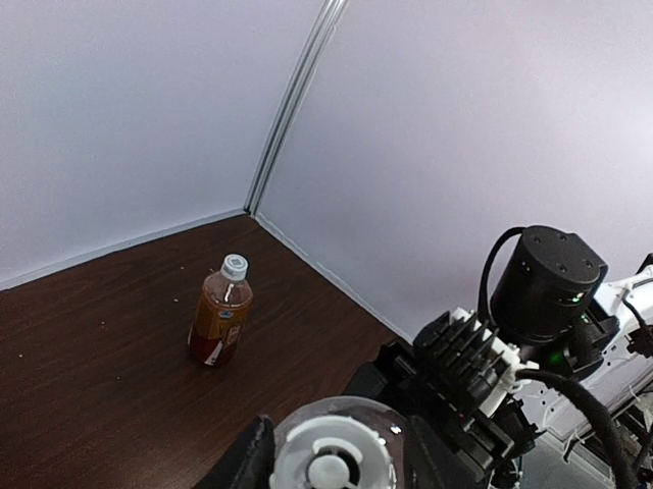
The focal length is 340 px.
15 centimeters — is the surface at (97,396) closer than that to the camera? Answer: No
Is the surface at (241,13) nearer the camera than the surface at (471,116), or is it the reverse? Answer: surface at (241,13)
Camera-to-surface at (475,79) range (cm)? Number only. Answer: 55.0
